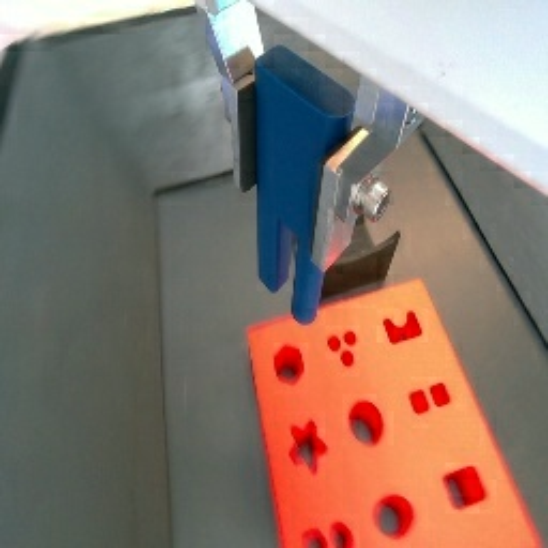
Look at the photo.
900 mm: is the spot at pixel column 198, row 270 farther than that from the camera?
no
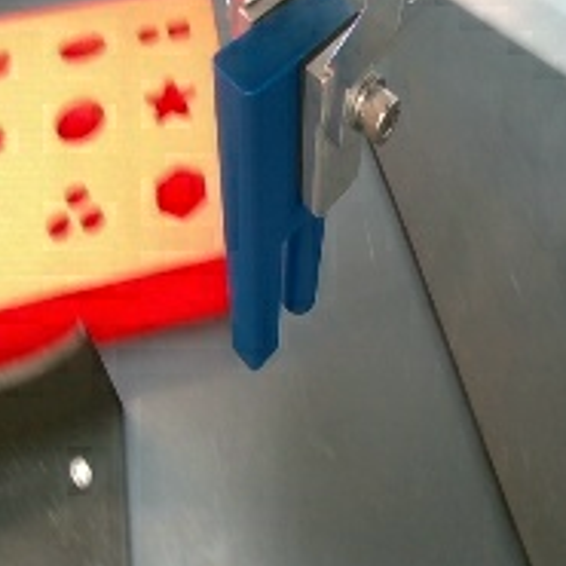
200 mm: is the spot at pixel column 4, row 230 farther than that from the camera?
yes
